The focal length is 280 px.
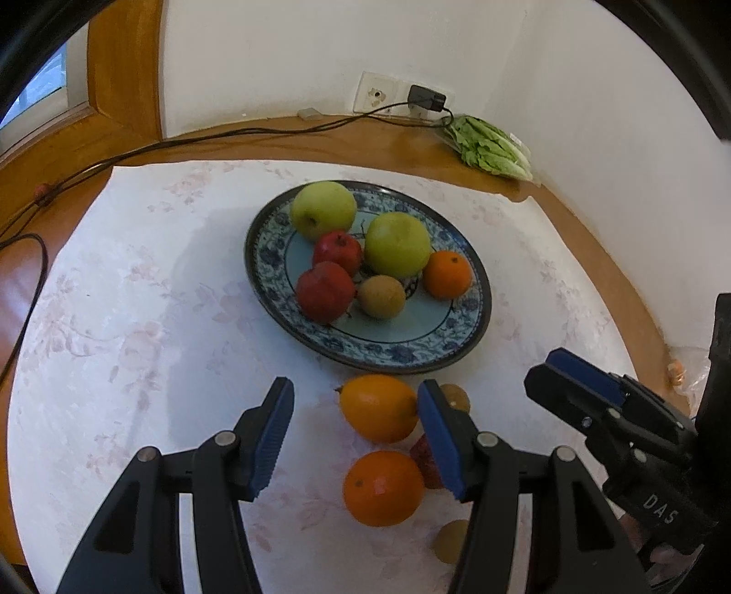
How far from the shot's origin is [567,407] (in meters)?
0.094

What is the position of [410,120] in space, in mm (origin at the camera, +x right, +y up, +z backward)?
(115, 410, -491)

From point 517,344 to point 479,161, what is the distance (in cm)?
37.6

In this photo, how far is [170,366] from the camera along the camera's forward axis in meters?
0.127

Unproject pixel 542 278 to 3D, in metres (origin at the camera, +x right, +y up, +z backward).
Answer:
(0.206, 0.039, -0.263)

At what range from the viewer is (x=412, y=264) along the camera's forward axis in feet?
0.562

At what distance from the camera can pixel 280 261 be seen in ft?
0.575

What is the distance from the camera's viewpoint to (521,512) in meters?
0.123

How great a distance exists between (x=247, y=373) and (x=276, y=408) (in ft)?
0.175

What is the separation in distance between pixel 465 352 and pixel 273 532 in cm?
14.1

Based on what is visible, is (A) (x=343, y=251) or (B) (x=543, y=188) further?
(B) (x=543, y=188)

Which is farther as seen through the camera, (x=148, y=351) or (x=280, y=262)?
(x=280, y=262)

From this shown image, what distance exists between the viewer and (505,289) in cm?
23.3

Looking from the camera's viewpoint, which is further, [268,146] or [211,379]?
[268,146]

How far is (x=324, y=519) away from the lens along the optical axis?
0.107 meters

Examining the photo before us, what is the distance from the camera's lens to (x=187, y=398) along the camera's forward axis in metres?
0.121

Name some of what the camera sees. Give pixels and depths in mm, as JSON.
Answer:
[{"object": "fruit-laden plate", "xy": [411, 352], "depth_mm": 160}]

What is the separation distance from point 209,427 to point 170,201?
0.196m
